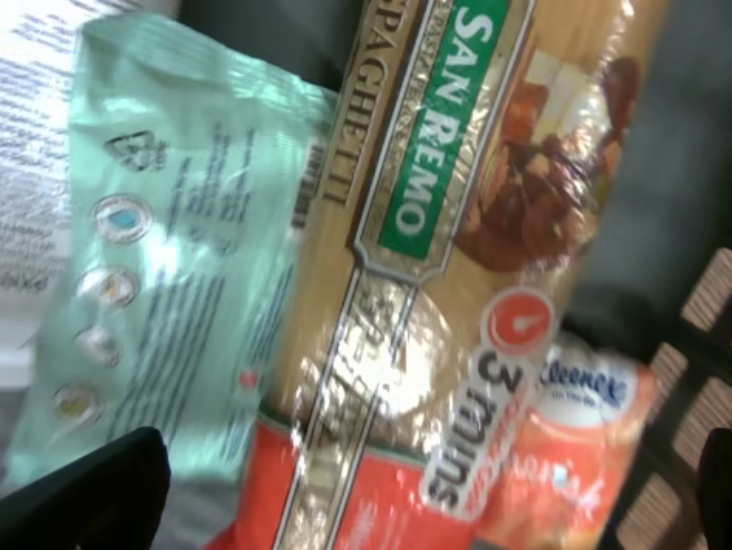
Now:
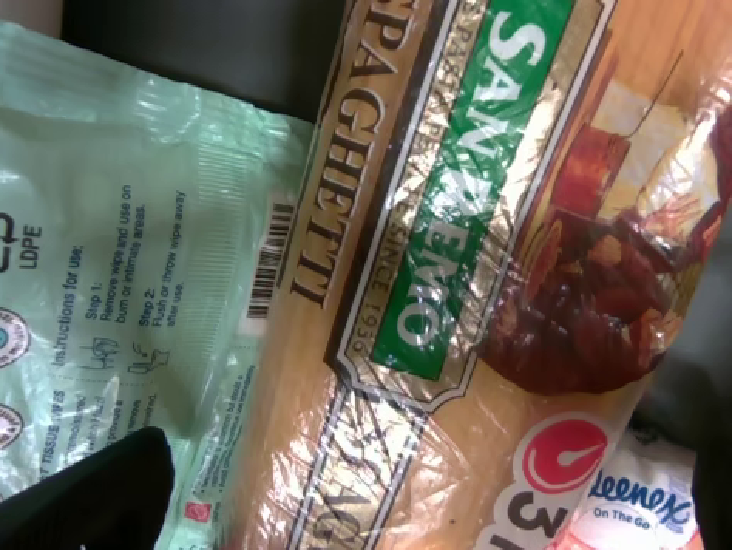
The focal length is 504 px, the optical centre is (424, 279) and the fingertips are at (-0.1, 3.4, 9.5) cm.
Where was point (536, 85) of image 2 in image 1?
[487, 55]
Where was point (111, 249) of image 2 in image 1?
[207, 163]
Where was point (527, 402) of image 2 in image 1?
[489, 279]
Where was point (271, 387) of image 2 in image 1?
[307, 269]
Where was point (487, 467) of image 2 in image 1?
[462, 330]
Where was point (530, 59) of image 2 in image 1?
[482, 38]
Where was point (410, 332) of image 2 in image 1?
[405, 224]
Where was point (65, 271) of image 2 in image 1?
[179, 175]
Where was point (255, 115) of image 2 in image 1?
[300, 84]
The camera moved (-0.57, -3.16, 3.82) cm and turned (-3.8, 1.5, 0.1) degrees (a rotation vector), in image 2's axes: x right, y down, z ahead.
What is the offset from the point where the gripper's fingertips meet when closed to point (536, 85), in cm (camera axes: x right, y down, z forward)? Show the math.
Match in image 1: (487, 55)
Lens distortion: small
Corrected for the turn = (487, 55) rotated by (3.8, -1.5, -0.1) degrees = (475, 14)
Parallax in y = 14 − 85 = -71 px
Pixels from centre = 14 − 279 = -265 px
Depth = (focal length × move down − pixels from centre × move ahead) / parallax = (504 × (-3.16) − (-265) × 3.82) / (-71) = (-1592.64 − (-1012.3)) / (-71) = -580.34 / (-71) = 8.2 cm
Right of the camera = (x − centre x) × depth / focal length = (536 − 424) × 8.2 / 504 = 1.8 cm
Down from the camera = (y − centre y) × depth / focal length = (85 − 279) × 8.2 / 504 = -3.2 cm
Offset = (right, down, depth) − fingertips = (1.8, -3.2, 8.2) − (-0.1, 3.4, 9.5) = (1.9, -6.6, -1.3) cm
Is that point where the fingertips would close? no
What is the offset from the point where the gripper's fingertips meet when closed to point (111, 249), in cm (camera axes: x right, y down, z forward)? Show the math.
Match in image 1: (207, 163)
Lens distortion: small
Corrected for the turn = (207, 163) rotated by (3.8, -1.5, -0.1) degrees = (187, 126)
Parallax in y = 126 − 249 = -123 px
Pixels from centre = 126 − 279 = -153 px
Depth = (focal length × move down − pixels from centre × move ahead) / parallax = (504 × (-3.16) − (-153) × 3.82) / (-123) = (-1592.64 − (-584.46)) / (-123) = -1008.18 / (-123) = 8.2 cm
Right of the camera = (x − centre x) × depth / focal length = (111 − 424) × 8.2 / 504 = -5.1 cm
Down from the camera = (y − centre y) × depth / focal length = (249 − 279) × 8.2 / 504 = -0.5 cm
Offset = (right, down, depth) − fingertips = (-5.1, -0.5, 8.2) − (-0.1, 3.4, 9.5) = (-5.0, -3.9, -1.3) cm
Is that point where the fingertips would close? no
